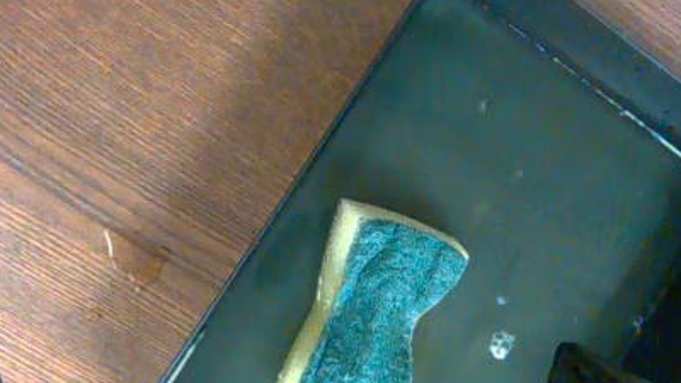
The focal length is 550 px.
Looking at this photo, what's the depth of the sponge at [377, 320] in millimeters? 223 millimetres.
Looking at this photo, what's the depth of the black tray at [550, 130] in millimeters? 264 millimetres.
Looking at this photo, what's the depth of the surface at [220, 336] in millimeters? 238 millimetres.
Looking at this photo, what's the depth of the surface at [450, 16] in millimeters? 251 millimetres.
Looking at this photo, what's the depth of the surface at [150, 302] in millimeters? 234 millimetres.
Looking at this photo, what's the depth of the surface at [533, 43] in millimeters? 259 millimetres.
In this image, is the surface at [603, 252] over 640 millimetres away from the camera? No.
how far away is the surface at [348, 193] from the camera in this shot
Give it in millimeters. 246 millimetres.
